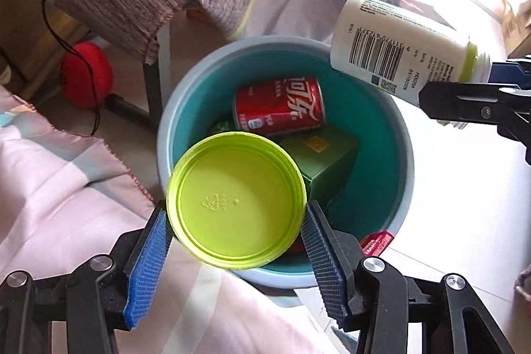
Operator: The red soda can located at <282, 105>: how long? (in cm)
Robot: Approximately 9.1cm.
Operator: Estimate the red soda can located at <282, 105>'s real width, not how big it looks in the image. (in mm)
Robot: Approximately 59mm.
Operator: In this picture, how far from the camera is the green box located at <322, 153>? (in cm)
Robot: Approximately 29.6cm.
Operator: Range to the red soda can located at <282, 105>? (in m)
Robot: Approximately 0.291m.
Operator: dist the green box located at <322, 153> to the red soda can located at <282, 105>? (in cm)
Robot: Approximately 6.5cm.
